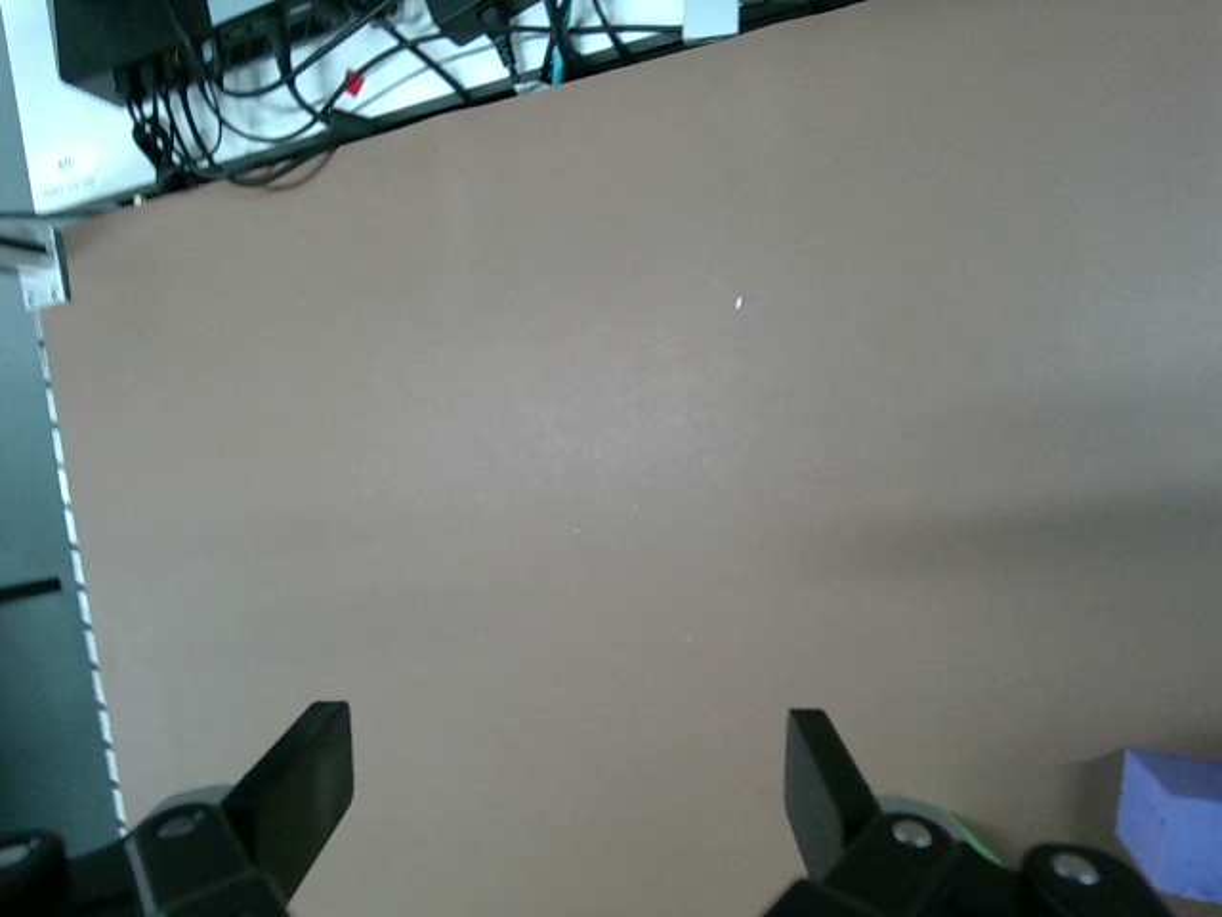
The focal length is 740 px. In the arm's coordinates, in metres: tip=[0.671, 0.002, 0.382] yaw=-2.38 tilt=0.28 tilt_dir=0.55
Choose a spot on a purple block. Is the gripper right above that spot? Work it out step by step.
Purple block: pixel (1169, 820)
Spot straight below the gripper: (750, 536)
Gap right in the image: about 0.241 m
Gap up in the image: about -0.153 m
Image right, in the arm's axes = (cos(yaw), sin(yaw)) = (cos(-2.38), sin(-2.38)) = (-0.724, -0.690)
Image up, in the arm's axes = (-sin(yaw), cos(yaw)) = (0.690, -0.724)
Move = gap right * image right + gap up * image up = 0.241 * (-0.724, -0.690) + (-0.153) * (0.690, -0.724) = (-0.280, -0.056) m
Target = tip + move = (0.671, 0.002) + (-0.280, -0.056) = (0.391, -0.054) m
Length of the move = sqrt((-0.280)^2 + (-0.056)^2) = 0.286 m
Lined up (within 0.02 m)? 0.286 >= 0.02, so no
